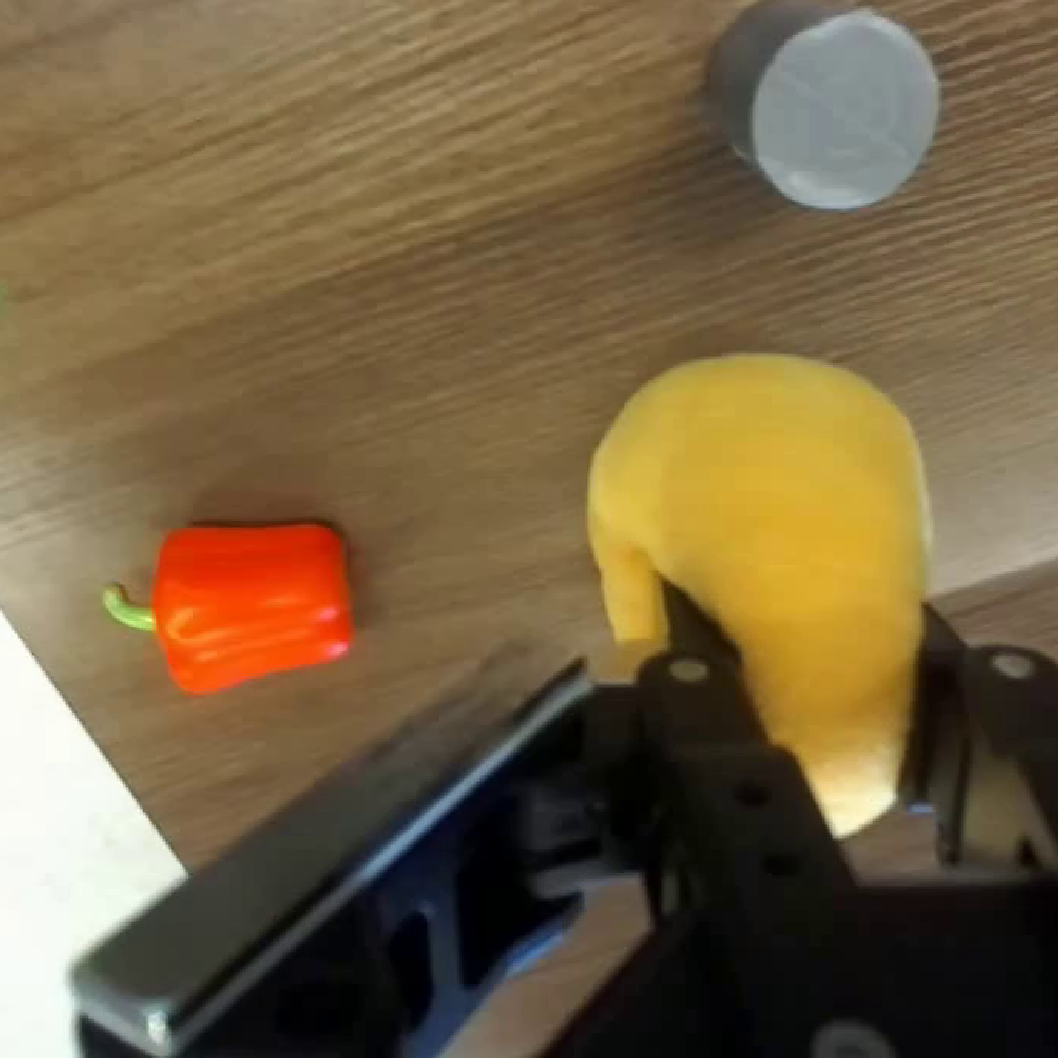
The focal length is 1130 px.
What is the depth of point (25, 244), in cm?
32.4
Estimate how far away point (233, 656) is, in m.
0.356
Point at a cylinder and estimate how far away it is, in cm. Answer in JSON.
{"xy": [844, 111], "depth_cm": 24.9}
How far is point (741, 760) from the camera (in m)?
0.105
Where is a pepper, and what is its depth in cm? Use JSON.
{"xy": [256, 604], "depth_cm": 35.3}
